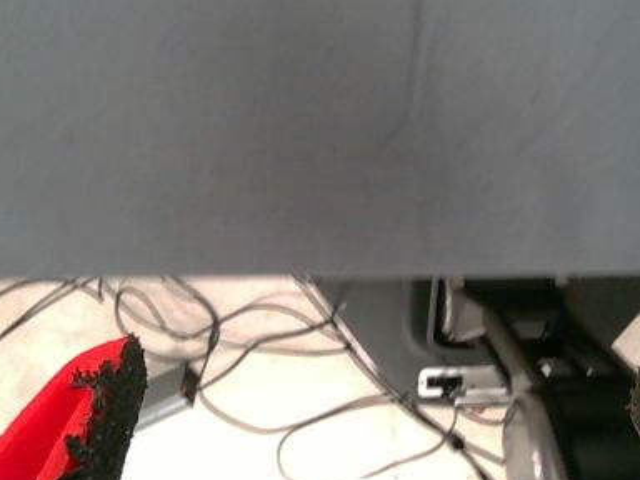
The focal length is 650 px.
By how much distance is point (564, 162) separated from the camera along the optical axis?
248 millimetres

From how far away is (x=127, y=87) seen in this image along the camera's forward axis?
230mm

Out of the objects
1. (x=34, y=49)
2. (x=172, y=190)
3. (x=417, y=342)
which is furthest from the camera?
(x=417, y=342)

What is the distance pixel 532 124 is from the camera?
0.240 meters

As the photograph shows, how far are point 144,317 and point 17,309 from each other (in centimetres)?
24.8

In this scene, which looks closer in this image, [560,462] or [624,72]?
[624,72]

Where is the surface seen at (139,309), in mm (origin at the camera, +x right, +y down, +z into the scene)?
(-370, 141, 1338)

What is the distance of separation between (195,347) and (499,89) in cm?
123.7

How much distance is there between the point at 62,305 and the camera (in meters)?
1.321

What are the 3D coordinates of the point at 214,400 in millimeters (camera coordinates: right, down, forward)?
(-237, 360, 1472)

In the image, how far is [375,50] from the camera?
22.4 cm

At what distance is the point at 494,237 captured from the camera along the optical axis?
0.265 m

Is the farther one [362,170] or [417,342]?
[417,342]

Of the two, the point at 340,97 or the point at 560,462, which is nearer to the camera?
the point at 340,97

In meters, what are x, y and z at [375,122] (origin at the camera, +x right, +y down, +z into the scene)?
(0.021, -0.044, 0.238)

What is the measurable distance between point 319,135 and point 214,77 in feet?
0.143

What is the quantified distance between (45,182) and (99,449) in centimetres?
19.4

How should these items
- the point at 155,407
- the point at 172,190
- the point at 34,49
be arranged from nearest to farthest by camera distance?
the point at 34,49 < the point at 172,190 < the point at 155,407

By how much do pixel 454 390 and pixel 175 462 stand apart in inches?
32.30

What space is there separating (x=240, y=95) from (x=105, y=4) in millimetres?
54

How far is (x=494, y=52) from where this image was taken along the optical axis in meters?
0.225

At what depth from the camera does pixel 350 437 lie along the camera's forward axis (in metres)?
1.531

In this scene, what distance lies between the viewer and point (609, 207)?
25.9 centimetres
